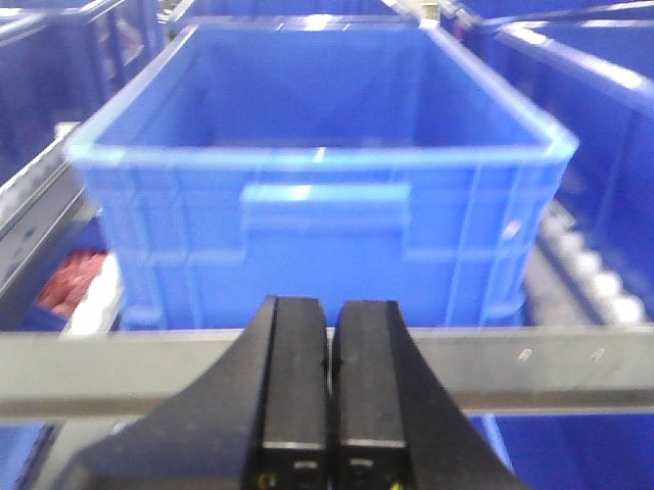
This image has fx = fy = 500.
> What is the direct line distance between pixel (103,153) and pixel (135,123)? Report lengths in millimetres. Reply in plain English.
It comes to 111 mm.
> Work out how far the blue bin located at (318,204) is from the camera's viewpoint. Report lengths in millimetres. Reply in plain English.
317 mm or so.
> Next: pixel (315,126) or pixel (135,123), which is closer to the camera? Reply in plain English.
Pixel (135,123), by the look of it.
> Who is nearer to the camera, pixel (463,434) or the steel shelf rail located at (531,361)? Reply in plain English.
I'd say pixel (463,434).
> ok so pixel (272,351) and pixel (574,216), which one is further away from the camera in this shot
Reply in plain English.
Pixel (574,216).
